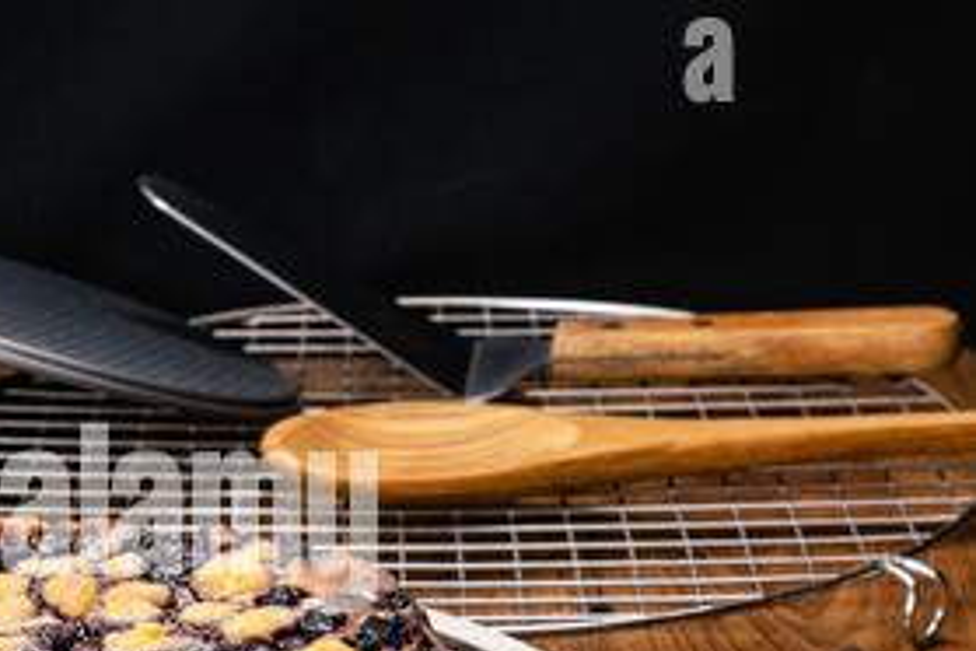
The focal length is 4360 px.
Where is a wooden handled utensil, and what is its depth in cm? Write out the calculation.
Position in the image: (757, 344)
Edges: (550, 351), (960, 334)
Span in the image = sqrt((960 - 550)^2 + (351 - 334)^2) = 410 px
Physical span: about 13.0 cm
Distance from the camera = focal length * physical span / span in the image = 4360 * 13.0 / 410 = 138.2 cm
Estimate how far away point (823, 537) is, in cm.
130.3
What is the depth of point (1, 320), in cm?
129.3
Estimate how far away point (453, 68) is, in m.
1.515
